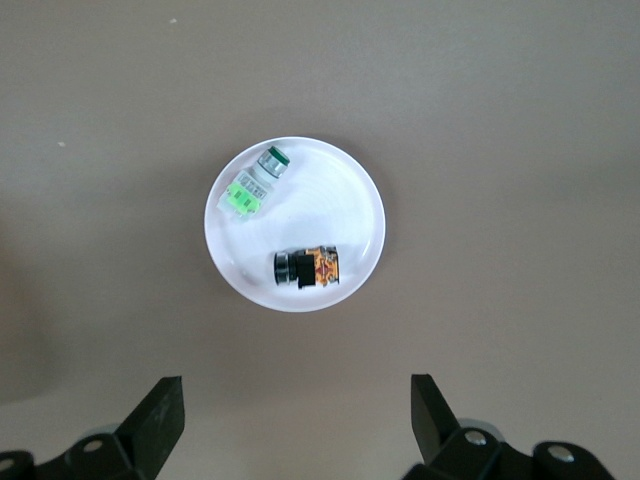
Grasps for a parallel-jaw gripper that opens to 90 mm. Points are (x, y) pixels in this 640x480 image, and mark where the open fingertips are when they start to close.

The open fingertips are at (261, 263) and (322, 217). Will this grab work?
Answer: No

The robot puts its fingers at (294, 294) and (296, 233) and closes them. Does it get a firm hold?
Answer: Yes

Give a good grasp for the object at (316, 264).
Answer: [[306, 239], [309, 289]]

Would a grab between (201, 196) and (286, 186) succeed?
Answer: Yes

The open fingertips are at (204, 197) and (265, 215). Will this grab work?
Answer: Yes

